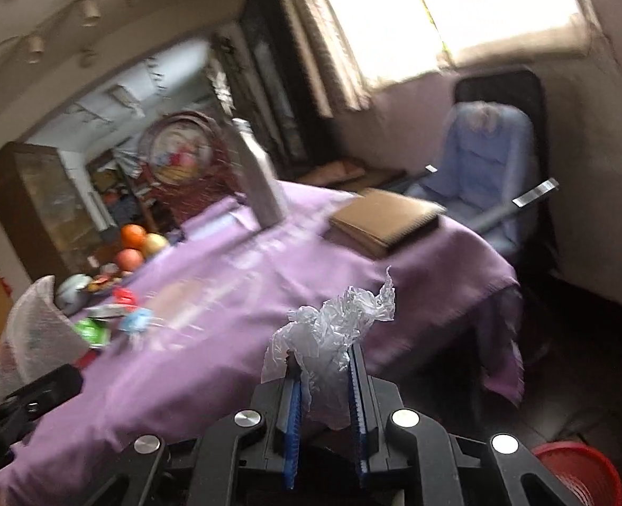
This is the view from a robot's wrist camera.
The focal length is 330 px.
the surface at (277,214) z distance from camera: 58 centimeters
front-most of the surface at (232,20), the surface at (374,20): the surface at (374,20)
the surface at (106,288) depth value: 73 centimeters
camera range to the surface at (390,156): 162 centimeters
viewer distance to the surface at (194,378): 26 centimeters
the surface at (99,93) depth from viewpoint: 283 centimeters
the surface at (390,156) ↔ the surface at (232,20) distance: 192 centimeters
